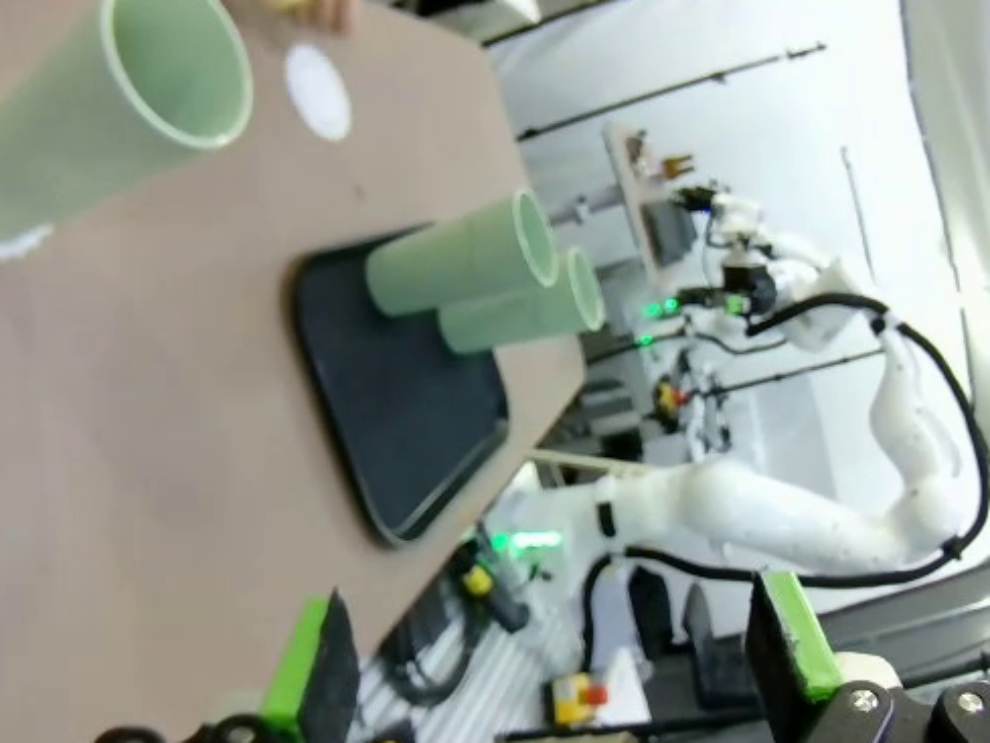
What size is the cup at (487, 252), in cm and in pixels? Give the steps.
Physical span ~ 17.6 cm
Edge pixels: (372, 291), (552, 231)
Span in pixels = sqrt((552 - 372)**2 + (291 - 231)**2) = 190 px
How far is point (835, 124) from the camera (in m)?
2.649
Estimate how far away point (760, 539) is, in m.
0.979
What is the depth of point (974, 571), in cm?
348.7
